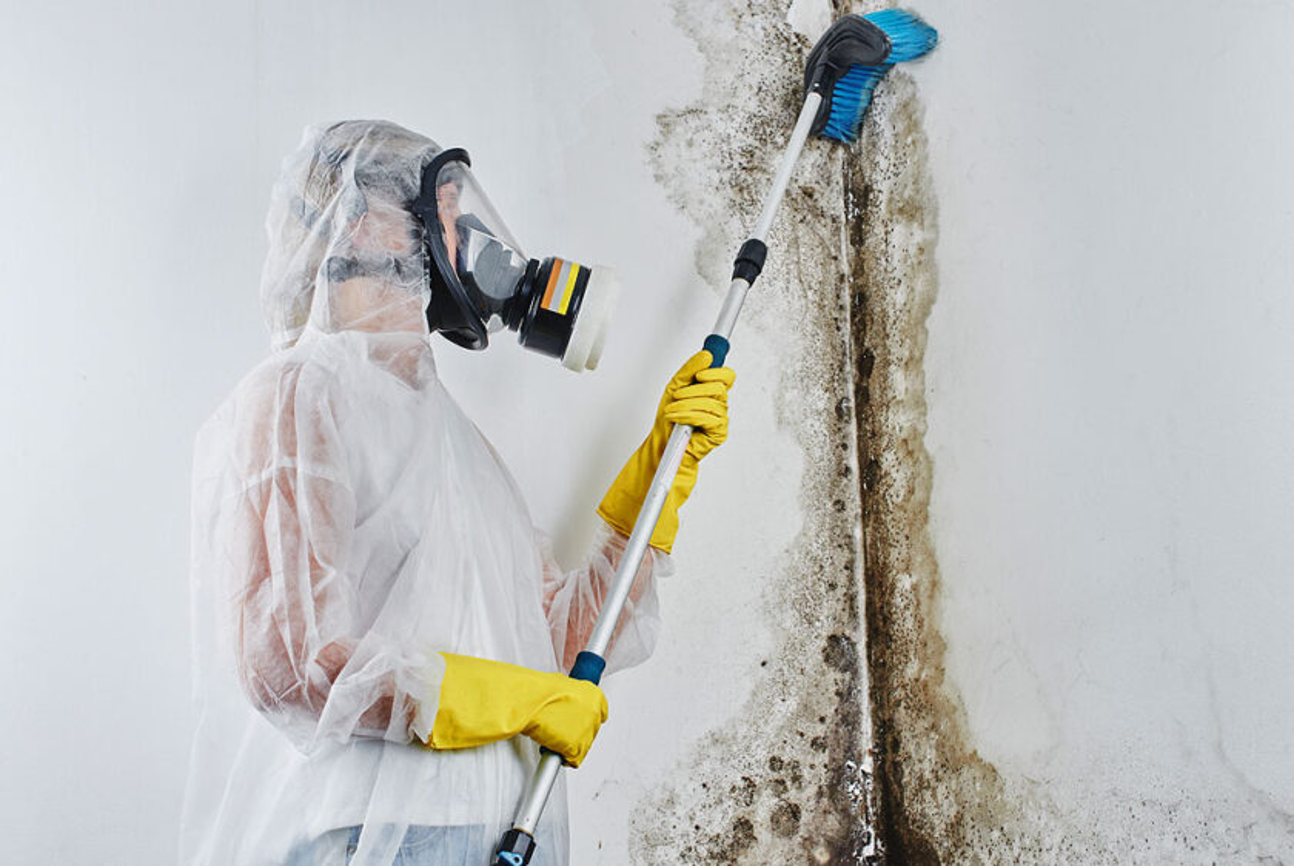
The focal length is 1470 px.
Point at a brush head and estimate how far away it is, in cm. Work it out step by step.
Pixel: (860, 65)
Edge pixels: (812, 131), (906, 13)
Size in pixels = sqrt((906 - 812)**2 + (131 - 13)**2) = 151 px
Real size ~ 19.1 cm
Distance from the camera = focal length * real size / size in pixels = 1470 * 19.1 / 151 = 185.9 cm
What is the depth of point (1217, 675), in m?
1.356
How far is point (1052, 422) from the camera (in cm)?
158.5
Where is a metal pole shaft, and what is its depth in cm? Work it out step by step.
Pixel: (667, 475)
Edge pixels: (526, 826), (815, 93)
Size in pixels = sqrt((815 - 526)**2 + (826 - 93)**2) = 788 px
Real size ~ 83.9 cm
Distance from the camera = focal length * real size / size in pixels = 1470 * 83.9 / 788 = 156.5 cm
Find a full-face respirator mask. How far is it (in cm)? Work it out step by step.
Pixel: (502, 275)
Edge pixels: (416, 198), (598, 358)
Size in pixels = sqrt((598 - 416)**2 + (358 - 198)**2) = 242 px
Real size ~ 24.9 cm
Distance from the camera = focal length * real size / size in pixels = 1470 * 24.9 / 242 = 151.3 cm
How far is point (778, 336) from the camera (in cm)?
190.7
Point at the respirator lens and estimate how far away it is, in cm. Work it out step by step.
Pixel: (476, 241)
Edge pixels: (445, 164), (502, 310)
Size in pixels = sqrt((502 - 445)**2 + (310 - 164)**2) = 157 px
Real size ~ 15.9 cm
Distance from the camera = focal length * real size / size in pixels = 1470 * 15.9 / 157 = 148.9 cm
